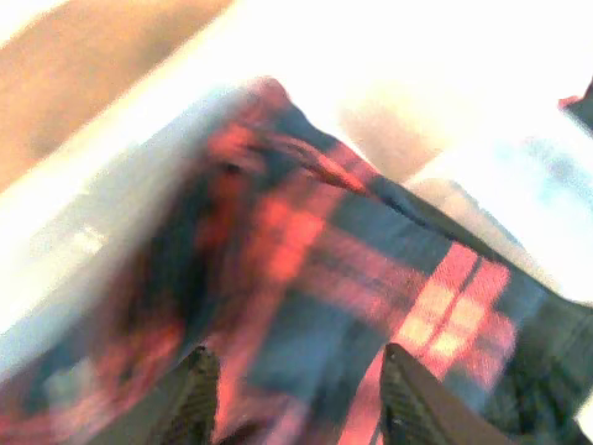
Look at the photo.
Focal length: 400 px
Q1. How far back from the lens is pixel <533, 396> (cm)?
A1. 18.6

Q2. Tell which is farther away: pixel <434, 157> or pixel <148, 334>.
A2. pixel <434, 157>

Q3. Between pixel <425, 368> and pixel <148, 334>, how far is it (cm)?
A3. 13.1

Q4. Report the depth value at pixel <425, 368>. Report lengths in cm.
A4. 7.4

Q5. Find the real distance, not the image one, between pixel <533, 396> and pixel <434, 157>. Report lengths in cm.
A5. 16.4

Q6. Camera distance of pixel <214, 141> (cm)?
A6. 18.3

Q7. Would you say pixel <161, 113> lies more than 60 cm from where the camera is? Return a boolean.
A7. False

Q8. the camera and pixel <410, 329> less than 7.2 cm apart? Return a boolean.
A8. False

